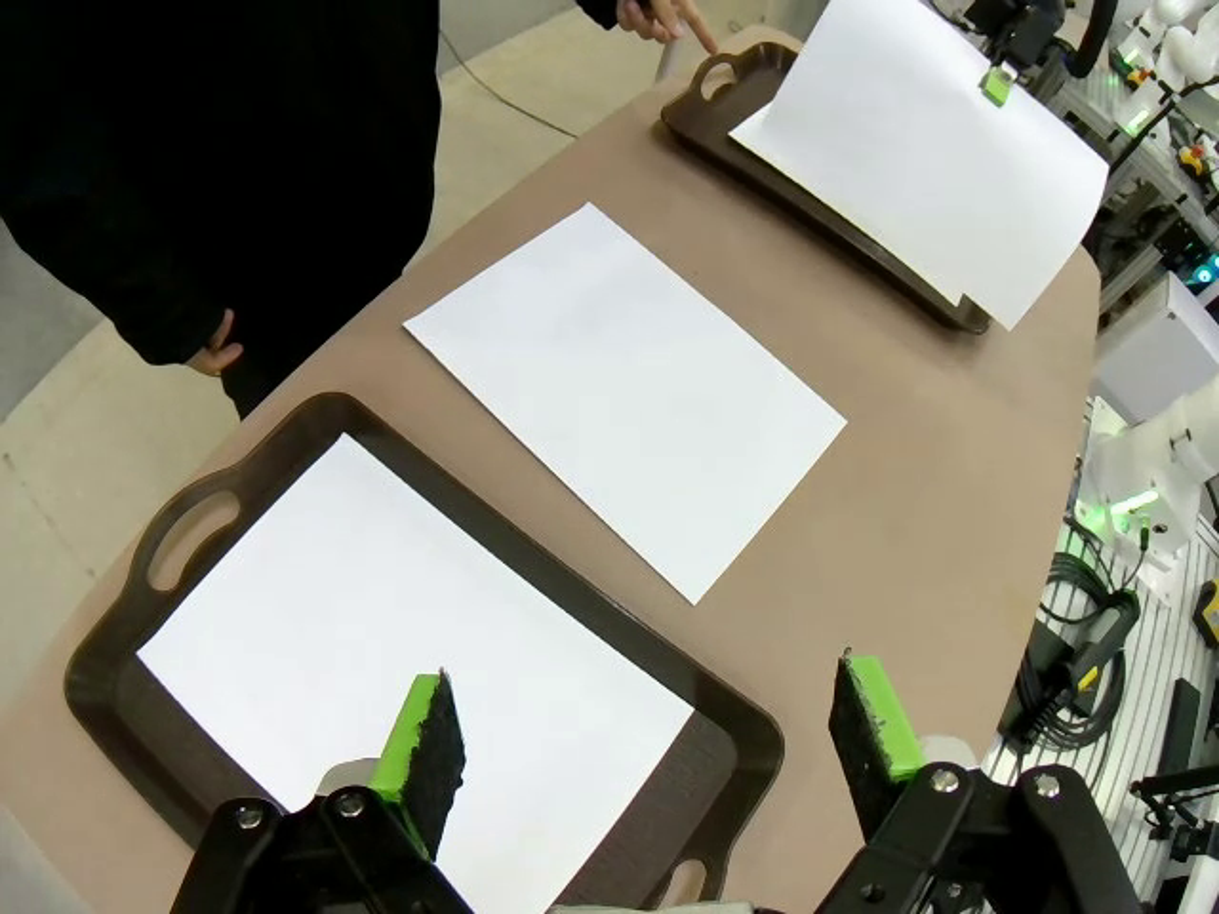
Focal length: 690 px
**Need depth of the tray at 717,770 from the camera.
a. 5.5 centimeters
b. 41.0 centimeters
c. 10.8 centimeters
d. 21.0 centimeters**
b

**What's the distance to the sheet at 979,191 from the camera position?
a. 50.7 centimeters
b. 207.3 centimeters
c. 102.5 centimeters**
a

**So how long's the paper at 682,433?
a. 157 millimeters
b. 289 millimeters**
b

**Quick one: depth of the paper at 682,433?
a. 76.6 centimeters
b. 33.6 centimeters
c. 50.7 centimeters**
c

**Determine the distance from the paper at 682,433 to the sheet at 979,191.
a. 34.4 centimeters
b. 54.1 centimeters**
a

